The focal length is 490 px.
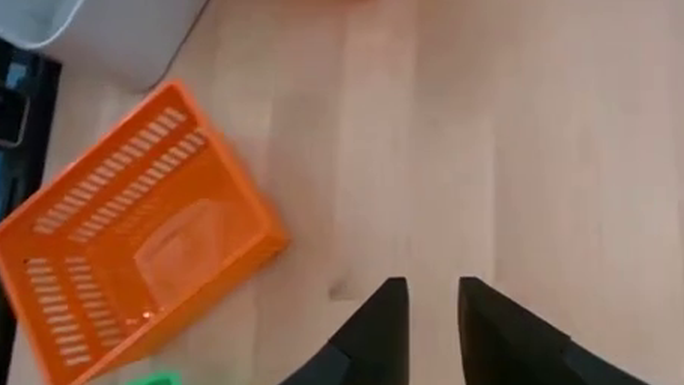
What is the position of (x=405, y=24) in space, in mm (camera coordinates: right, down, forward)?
(38, -98, 290)

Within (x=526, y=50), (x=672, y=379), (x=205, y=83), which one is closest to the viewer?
(x=672, y=379)

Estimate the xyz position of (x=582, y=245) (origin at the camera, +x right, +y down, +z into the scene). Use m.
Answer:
(0.120, 0.027, 0.233)

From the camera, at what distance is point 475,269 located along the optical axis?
0.248 m

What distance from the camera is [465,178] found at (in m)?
0.260

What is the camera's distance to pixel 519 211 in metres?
0.247

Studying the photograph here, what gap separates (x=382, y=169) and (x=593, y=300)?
0.129 metres

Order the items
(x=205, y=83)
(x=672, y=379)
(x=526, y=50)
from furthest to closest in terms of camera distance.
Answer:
1. (x=205, y=83)
2. (x=526, y=50)
3. (x=672, y=379)

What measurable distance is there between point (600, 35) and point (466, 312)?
0.224 meters

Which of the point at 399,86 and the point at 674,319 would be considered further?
the point at 399,86

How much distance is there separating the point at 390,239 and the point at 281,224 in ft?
0.208

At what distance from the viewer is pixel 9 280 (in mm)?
273

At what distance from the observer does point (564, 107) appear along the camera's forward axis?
249mm

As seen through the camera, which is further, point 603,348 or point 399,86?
point 399,86

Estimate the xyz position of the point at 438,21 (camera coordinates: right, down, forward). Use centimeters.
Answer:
(5.6, -9.8, 28.3)

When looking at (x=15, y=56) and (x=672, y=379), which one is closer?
(x=672, y=379)

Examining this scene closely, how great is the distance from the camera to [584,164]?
240 mm

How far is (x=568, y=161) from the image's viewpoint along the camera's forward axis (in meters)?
0.243

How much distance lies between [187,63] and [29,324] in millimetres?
180

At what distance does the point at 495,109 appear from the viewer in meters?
0.262

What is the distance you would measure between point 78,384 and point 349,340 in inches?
9.20

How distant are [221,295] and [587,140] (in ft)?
0.706

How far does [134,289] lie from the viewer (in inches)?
12.49
